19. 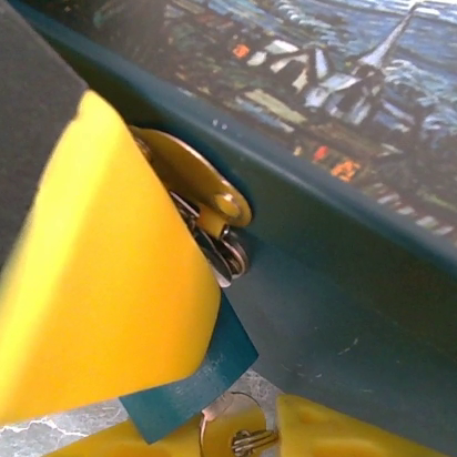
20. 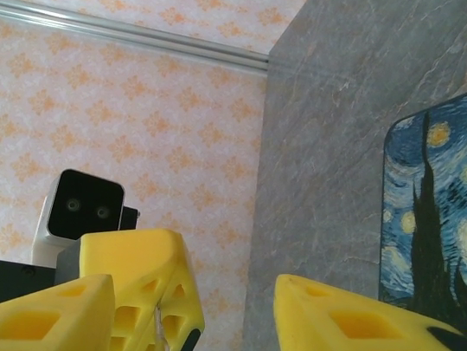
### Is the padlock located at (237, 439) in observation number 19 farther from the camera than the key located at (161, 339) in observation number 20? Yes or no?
No

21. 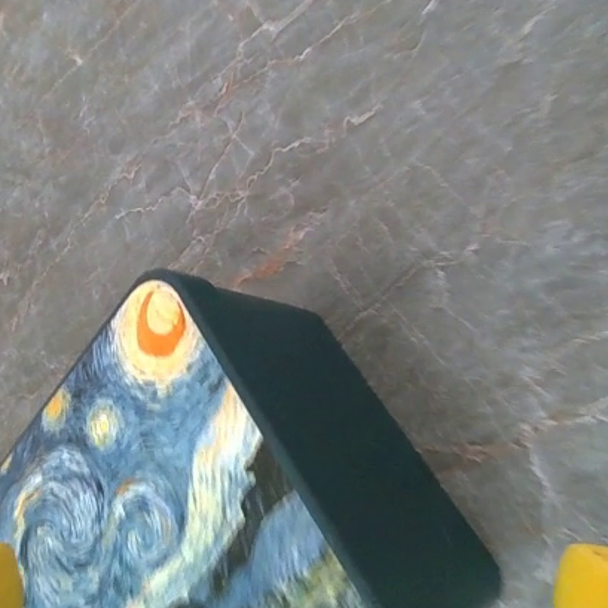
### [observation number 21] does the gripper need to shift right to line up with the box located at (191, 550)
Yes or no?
No

